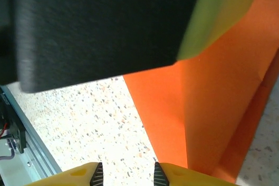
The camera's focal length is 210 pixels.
Question: What is the remaining forward travel for the fingers to reach the rail located at (x=30, y=141), in centimetres?
Answer: About 22.1 cm, forward only.

Question: To center the gripper on the rail located at (x=30, y=141), go left or right?
Answer: Confirmed: left.

